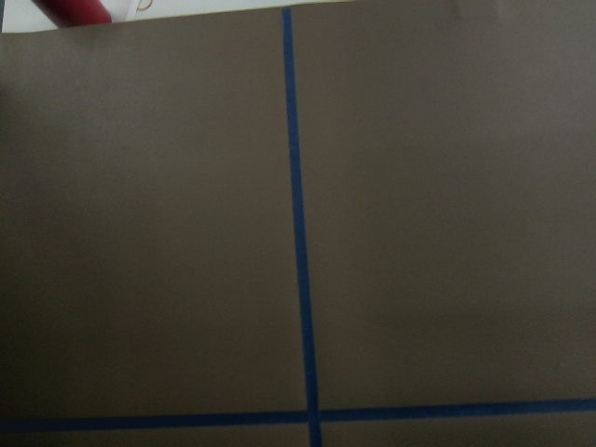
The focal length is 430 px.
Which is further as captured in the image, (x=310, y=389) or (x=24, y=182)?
(x=24, y=182)

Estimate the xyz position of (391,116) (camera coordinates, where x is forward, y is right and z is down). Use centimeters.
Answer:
(40.0, 8.6, -10.1)

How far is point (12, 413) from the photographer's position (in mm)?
377

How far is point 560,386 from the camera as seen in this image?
34.9 cm

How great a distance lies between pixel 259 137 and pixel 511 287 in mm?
258

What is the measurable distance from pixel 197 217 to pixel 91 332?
0.454 feet

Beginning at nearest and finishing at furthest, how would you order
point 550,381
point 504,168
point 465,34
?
1. point 550,381
2. point 504,168
3. point 465,34

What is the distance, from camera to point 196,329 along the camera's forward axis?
0.38m

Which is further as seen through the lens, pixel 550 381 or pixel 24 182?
pixel 24 182

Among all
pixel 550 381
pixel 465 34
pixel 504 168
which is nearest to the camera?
pixel 550 381

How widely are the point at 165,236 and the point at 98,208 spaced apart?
0.07 meters

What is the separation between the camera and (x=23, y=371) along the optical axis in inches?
15.08

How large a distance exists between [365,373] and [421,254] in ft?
0.37

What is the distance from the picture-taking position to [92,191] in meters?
0.41

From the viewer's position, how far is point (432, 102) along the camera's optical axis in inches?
15.72

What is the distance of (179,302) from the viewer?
0.38 meters

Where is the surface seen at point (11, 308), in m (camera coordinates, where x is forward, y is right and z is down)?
(0.394, -0.262, 0.076)

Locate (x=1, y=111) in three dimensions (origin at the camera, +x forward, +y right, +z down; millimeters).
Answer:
(430, -296, -115)

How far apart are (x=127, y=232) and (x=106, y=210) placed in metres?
0.03

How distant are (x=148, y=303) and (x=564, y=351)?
354 millimetres

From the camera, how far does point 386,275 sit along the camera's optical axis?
0.38 metres

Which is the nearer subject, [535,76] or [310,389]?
[310,389]

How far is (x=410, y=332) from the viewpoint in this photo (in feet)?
1.20
